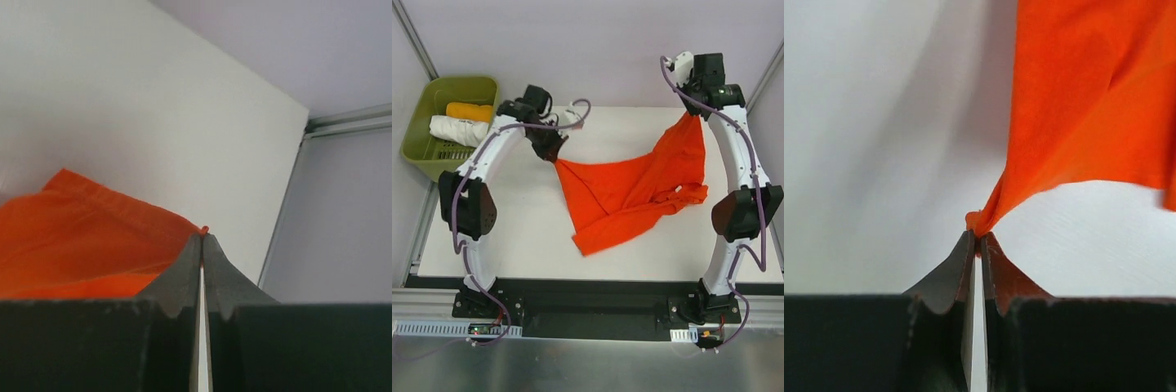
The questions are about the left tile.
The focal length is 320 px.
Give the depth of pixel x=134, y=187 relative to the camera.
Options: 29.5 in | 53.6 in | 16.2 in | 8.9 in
16.2 in
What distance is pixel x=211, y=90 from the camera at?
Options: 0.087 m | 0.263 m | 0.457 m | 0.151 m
0.457 m
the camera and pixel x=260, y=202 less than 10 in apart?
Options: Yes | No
No
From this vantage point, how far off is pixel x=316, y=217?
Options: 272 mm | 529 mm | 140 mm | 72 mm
529 mm
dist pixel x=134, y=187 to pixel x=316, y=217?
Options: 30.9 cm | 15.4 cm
30.9 cm
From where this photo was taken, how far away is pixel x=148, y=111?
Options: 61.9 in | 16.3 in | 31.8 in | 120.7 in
16.3 in
